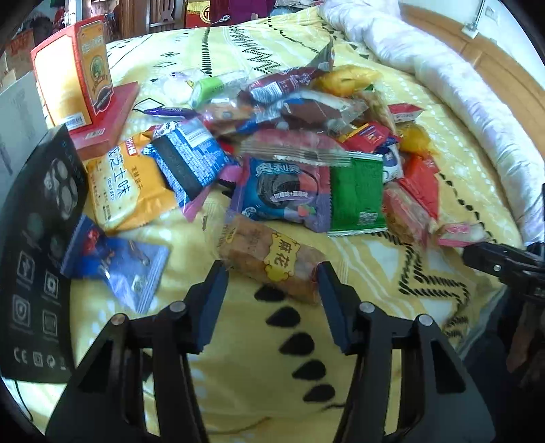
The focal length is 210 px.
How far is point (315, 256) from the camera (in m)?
0.12
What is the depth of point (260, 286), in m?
0.13
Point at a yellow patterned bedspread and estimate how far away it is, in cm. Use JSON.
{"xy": [271, 377], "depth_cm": 9.9}
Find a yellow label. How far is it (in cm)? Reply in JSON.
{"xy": [281, 259], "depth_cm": 11.7}
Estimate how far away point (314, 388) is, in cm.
9.6
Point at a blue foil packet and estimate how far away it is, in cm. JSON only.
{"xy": [188, 156], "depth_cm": 15.9}
